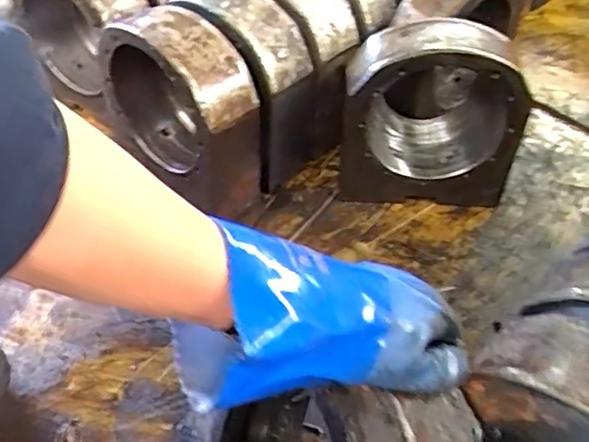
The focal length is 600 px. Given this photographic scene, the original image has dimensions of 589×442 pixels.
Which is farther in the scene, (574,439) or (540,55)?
(540,55)

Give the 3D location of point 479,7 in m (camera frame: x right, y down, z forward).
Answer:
(0.256, -0.296, 0.830)

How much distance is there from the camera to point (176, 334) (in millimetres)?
362

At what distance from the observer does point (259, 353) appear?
305 millimetres

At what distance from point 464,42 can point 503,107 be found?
0.102 m

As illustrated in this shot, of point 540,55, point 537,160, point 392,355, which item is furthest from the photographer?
point 540,55

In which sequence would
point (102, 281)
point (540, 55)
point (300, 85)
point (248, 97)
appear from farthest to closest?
point (540, 55), point (300, 85), point (248, 97), point (102, 281)

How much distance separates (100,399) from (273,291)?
0.389 m

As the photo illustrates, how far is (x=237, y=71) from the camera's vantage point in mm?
714

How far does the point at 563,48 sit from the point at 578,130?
25.1 cm

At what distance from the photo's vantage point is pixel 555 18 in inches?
47.44

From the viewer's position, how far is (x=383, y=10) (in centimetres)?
83.5

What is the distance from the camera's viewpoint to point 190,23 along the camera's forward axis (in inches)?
27.99

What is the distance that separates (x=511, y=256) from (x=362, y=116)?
26.7 cm

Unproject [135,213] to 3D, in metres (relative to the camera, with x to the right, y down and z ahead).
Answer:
(-0.082, -0.004, 0.310)

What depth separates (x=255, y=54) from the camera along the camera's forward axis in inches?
29.07

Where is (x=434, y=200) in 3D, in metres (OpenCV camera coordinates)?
(0.196, -0.029, 0.839)

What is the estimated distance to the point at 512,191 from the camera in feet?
2.828

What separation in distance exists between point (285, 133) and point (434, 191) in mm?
222

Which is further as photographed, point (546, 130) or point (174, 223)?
point (546, 130)

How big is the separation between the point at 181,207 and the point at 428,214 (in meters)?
0.559

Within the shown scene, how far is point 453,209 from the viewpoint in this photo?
0.834 m

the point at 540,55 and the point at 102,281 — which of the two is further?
the point at 540,55
